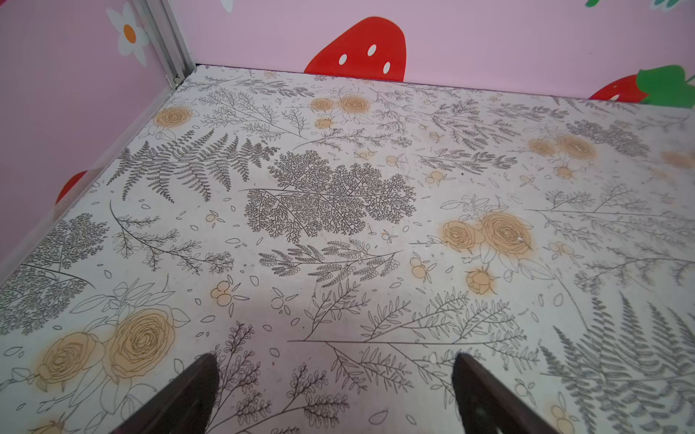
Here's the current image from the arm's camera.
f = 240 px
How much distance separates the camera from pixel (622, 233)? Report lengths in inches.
around 8.3in
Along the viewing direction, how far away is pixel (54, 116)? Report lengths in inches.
around 9.6in
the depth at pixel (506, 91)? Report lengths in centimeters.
around 35.8cm
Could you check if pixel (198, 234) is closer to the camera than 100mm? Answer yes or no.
no
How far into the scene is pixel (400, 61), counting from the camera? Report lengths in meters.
around 0.366m
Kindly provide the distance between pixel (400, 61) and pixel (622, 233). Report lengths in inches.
around 12.7in
